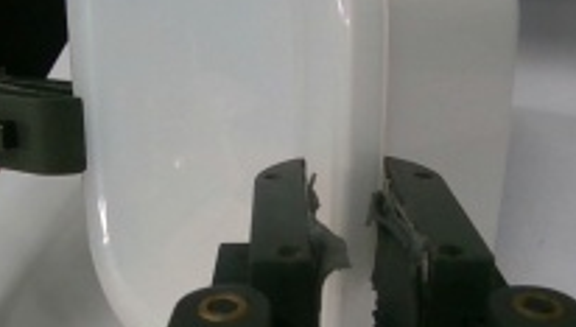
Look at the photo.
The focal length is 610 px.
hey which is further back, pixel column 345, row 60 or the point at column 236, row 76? the point at column 236, row 76
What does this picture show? A dark gripper with two worn, torn-edged fingers is in front of a smooth, glossy white object with rounded edges, with another dark piece at the left.
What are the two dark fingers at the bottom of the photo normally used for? Gripping and holding things
